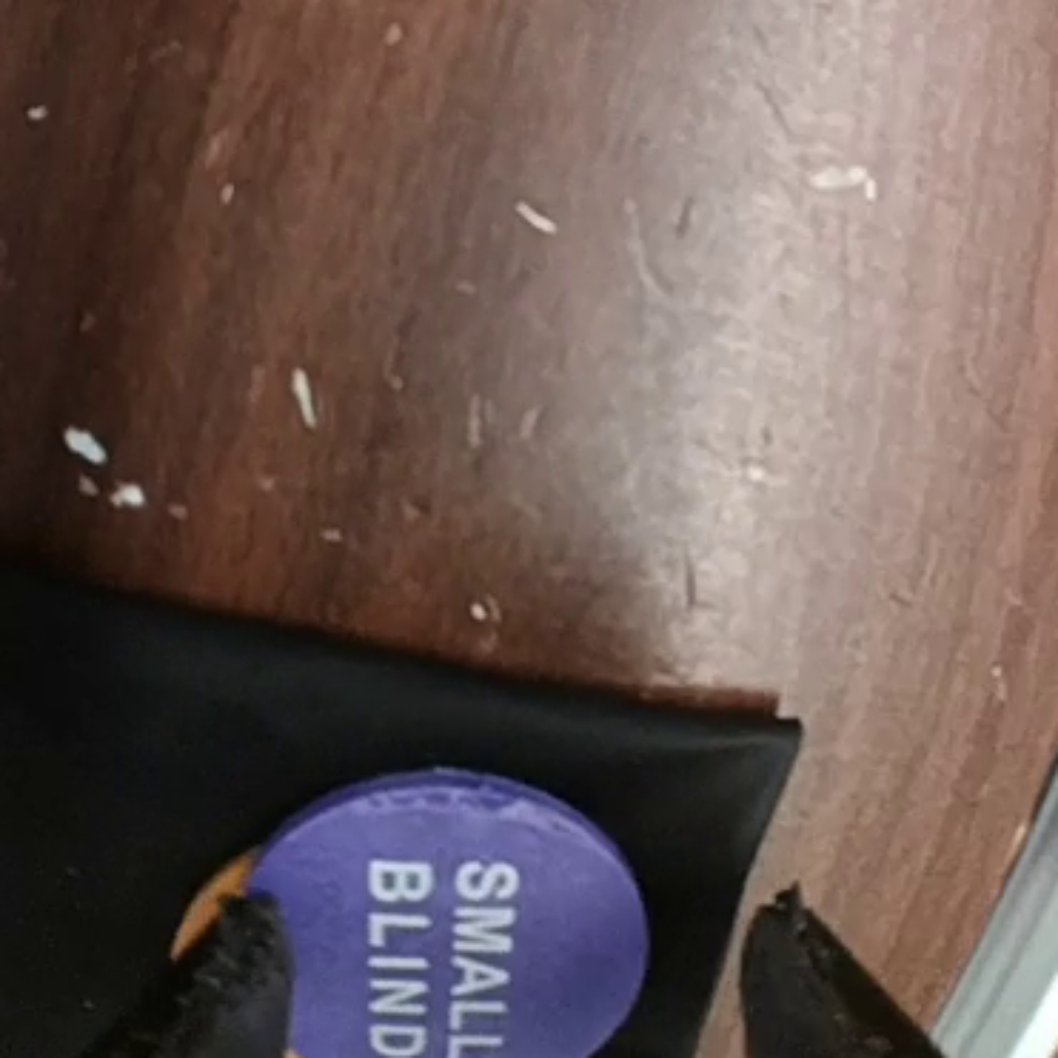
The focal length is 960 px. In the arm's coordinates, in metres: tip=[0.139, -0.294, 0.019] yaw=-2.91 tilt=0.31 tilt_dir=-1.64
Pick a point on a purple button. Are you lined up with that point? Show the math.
Purple button: at (469, 933)
Going straight down, the gripper lands at: (512, 935)
Gap right in the picture ≈ -0.005 m
Gap up in the picture ≈ 0.001 m
Picture right, in the arm's axes = (cos(yaw), sin(yaw)) = (cos(-2.91), sin(-2.91)) = (-0.973, -0.230)
Picture up, in the arm's axes = (-sin(yaw), cos(yaw)) = (0.230, -0.973)
Move = gap right × picture right + gap up × picture up = -0.005 × (-0.973, -0.230) + 0.001 × (0.230, -0.973) = (0.005, 0.000) m
Goal = tip + move = (0.139, -0.294) + (0.005, 0.000) = (0.144, -0.294) m
Distance to move = √(0.005² + 0.000²) = 0.005 m
Lined up (within 0.02 m)? 0.005 < 0.02, so yes
